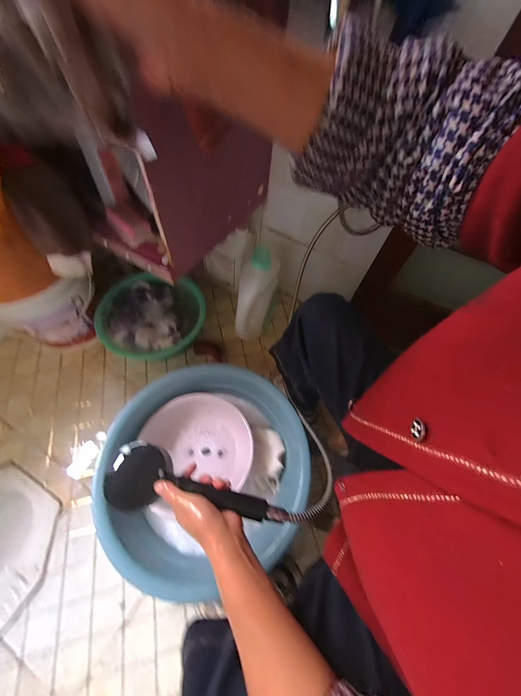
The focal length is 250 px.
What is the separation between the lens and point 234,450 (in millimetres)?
719

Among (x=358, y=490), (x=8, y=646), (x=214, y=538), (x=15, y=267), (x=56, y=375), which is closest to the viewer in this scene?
(x=358, y=490)

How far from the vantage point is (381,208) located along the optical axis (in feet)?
0.844

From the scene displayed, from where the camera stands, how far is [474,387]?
7.55 inches

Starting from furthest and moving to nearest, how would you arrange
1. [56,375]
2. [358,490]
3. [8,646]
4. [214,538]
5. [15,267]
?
[56,375], [8,646], [15,267], [214,538], [358,490]

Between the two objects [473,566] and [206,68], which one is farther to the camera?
[206,68]

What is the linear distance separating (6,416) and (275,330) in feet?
3.082

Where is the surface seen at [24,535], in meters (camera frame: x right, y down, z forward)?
(-0.631, 0.500, 0.660)

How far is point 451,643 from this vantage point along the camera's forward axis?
13.4 cm

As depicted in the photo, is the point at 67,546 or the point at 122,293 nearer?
the point at 67,546

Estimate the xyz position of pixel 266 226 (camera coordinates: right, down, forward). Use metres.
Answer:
(0.020, -0.442, 0.900)

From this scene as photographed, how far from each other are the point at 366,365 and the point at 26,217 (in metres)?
0.696

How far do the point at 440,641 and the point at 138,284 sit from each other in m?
1.029

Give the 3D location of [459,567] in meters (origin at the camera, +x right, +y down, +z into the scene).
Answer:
(0.123, 0.135, 0.152)

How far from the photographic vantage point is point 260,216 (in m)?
0.880

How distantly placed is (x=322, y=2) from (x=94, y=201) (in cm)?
61.0

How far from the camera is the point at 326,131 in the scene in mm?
205

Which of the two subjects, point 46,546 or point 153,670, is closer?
point 153,670

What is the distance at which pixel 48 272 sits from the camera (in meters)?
0.542

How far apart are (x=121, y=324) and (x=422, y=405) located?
0.886m

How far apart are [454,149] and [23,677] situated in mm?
1150

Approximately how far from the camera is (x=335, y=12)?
0.406 metres

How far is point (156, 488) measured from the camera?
1.105ft
